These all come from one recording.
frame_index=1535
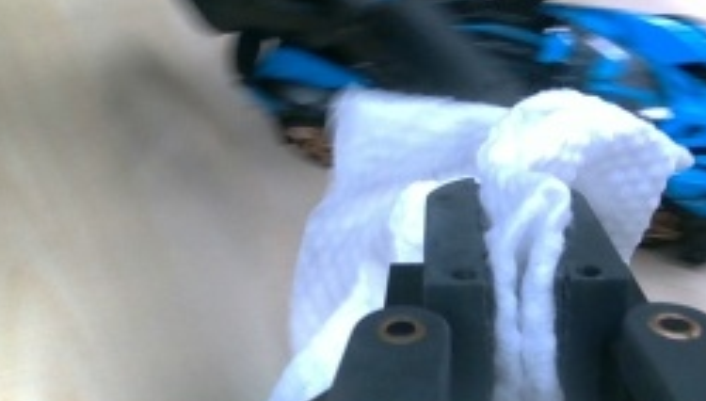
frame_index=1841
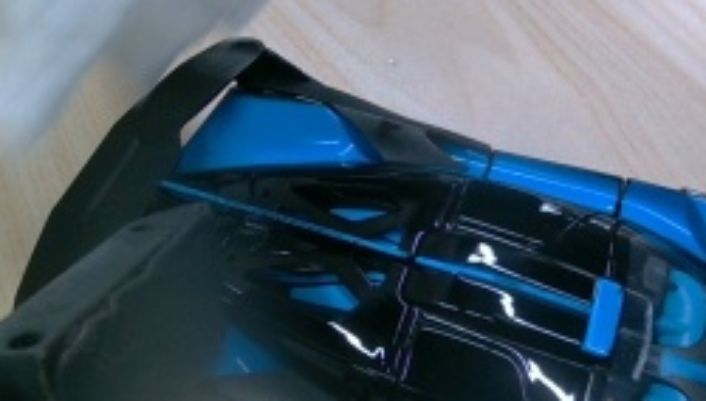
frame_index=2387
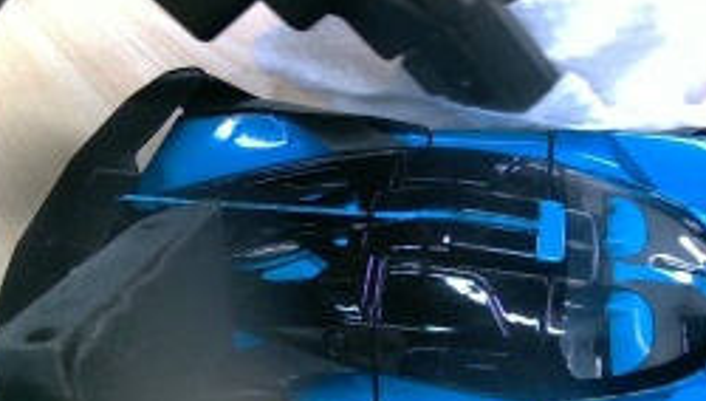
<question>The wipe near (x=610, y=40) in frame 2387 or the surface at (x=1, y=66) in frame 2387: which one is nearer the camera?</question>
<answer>the wipe near (x=610, y=40) in frame 2387</answer>
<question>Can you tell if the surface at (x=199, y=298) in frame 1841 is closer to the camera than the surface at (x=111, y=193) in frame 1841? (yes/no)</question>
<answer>yes</answer>
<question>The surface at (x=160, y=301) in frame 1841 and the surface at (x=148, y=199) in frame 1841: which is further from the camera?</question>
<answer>the surface at (x=148, y=199) in frame 1841</answer>
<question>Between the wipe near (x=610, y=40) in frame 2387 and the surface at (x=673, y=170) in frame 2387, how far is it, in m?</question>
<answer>0.03m</answer>
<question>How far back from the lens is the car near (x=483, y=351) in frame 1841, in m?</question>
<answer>0.09m</answer>
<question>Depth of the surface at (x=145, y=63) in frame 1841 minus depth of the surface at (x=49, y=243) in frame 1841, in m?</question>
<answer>0.07m</answer>
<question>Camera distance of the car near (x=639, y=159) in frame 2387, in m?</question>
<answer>0.11m</answer>
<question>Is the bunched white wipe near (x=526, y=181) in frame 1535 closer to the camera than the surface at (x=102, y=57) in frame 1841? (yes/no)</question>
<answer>yes</answer>
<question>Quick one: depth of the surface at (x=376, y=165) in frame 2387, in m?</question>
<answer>0.11m</answer>
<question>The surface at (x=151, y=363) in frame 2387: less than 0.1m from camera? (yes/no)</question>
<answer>yes</answer>
